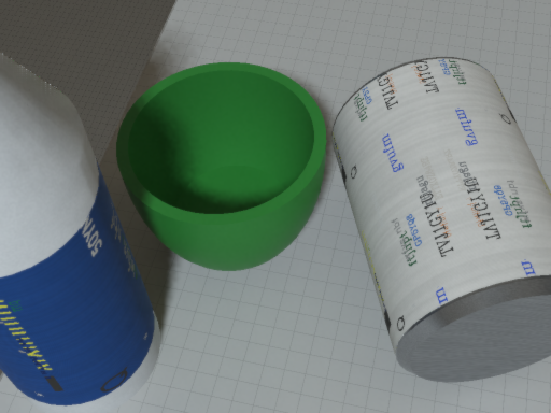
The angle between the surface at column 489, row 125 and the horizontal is 23 degrees.
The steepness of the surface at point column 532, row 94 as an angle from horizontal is 0 degrees.
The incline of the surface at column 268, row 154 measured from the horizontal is 68 degrees.
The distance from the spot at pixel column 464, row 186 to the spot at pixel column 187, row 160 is 135 millimeters.
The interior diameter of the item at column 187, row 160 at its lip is 73 millimeters.
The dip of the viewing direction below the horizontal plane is 55 degrees.
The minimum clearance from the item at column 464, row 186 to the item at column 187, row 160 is 7 millimeters.
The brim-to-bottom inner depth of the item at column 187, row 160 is 51 millimeters.
